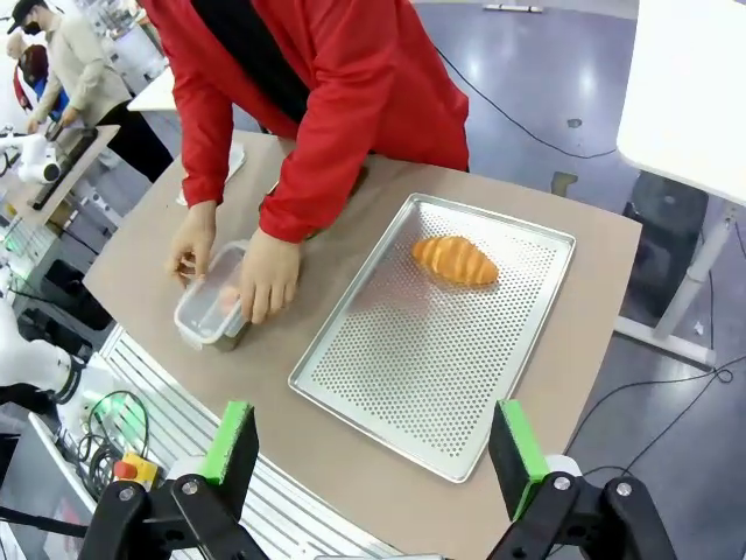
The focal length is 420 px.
From this photo, how wide is the croissant at (455,259)?

roughly 67 mm

depth from camera for the perforated metal tray

roughly 605 mm

Identify the one closer to the camera: the container at (198,312) or the croissant at (455,259).

the croissant

